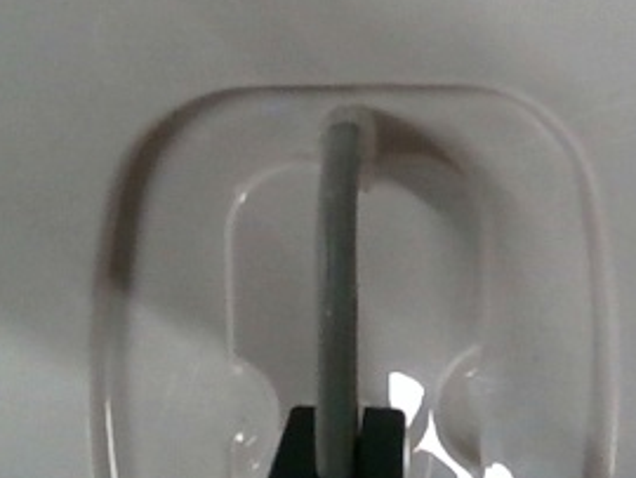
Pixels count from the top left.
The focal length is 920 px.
<question>what is distance of the spot at [517, 476] to the camera</question>
<answer>The distance between the camera and the spot at [517, 476] comes out to 190 mm.</answer>
<question>Looking at this photo, what's the depth of the spot at [583, 286]?</question>
<answer>The scene depth at the spot at [583, 286] is 180 mm.</answer>
<question>Tell me if the spot at [604, 300] is nearer to the camera than 270 mm.</question>
<answer>yep</answer>
<question>How far do you reckon the spot at [95, 361] is from the spot at [436, 260]?</question>
<answer>The estimated distance from the spot at [436, 260] to the spot at [95, 361] is 70 mm.</answer>
<question>Would the spot at [399, 50] be more than 200 mm from the camera in this shot?</question>
<answer>nope</answer>
